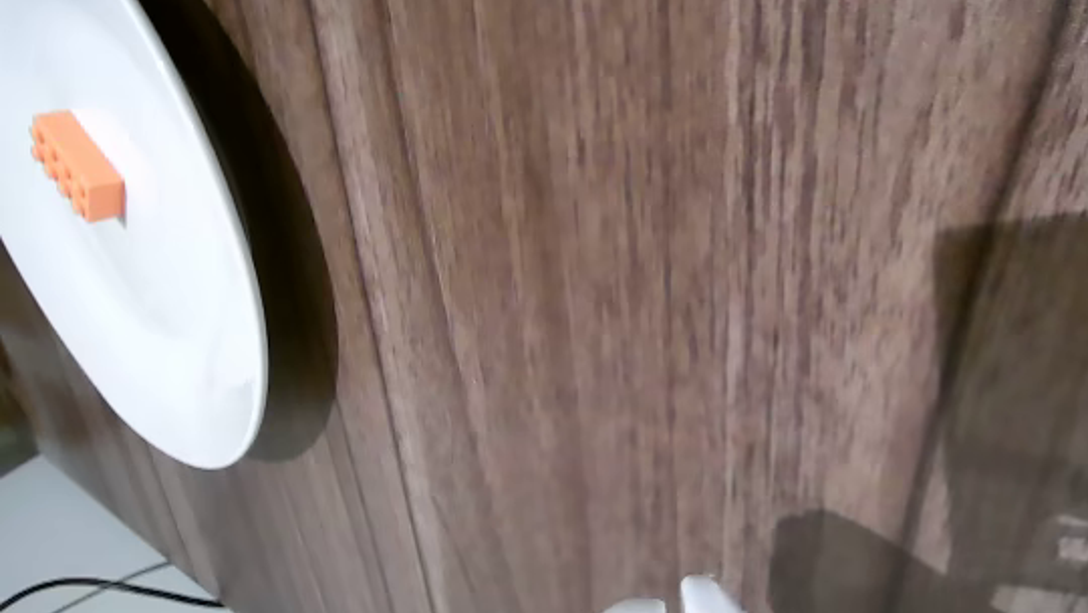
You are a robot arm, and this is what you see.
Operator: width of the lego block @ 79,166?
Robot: roughly 17 mm
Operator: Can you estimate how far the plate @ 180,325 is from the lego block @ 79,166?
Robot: roughly 55 mm
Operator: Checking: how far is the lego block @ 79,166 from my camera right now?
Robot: roughly 213 mm
